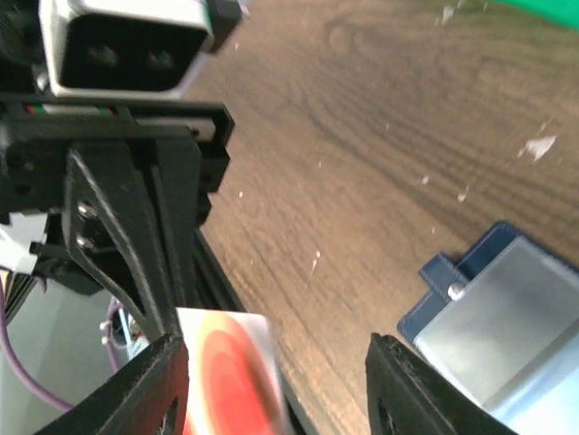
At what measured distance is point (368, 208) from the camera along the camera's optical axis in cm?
34.4

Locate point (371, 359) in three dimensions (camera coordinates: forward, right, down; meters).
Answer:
(0.090, 0.018, 0.031)

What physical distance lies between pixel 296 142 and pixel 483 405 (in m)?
0.289

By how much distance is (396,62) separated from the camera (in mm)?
381

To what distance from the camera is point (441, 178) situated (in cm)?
31.3

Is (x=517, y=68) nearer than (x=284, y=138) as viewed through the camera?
Yes

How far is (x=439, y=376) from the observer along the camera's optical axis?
7.3 cm

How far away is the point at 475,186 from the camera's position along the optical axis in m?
0.294

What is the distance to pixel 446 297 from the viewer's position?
0.267m

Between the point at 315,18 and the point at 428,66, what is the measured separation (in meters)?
0.195

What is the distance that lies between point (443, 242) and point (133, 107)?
0.227 meters

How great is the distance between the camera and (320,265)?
35.5 cm

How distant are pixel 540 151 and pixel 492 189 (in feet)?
0.124

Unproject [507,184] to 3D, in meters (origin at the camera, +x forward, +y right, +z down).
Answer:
(0.281, 0.149, -0.023)

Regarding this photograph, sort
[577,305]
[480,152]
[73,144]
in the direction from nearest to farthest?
[73,144], [577,305], [480,152]

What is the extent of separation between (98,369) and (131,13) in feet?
1.722

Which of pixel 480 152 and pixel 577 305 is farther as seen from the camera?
pixel 480 152

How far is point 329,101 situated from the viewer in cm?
41.9

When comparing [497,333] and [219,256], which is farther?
[219,256]

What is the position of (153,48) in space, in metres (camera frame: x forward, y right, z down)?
(0.120, -0.042, -0.052)

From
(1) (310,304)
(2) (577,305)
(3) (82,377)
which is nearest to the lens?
(2) (577,305)

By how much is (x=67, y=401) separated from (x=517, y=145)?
608mm

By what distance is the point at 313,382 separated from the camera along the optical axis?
0.320 metres
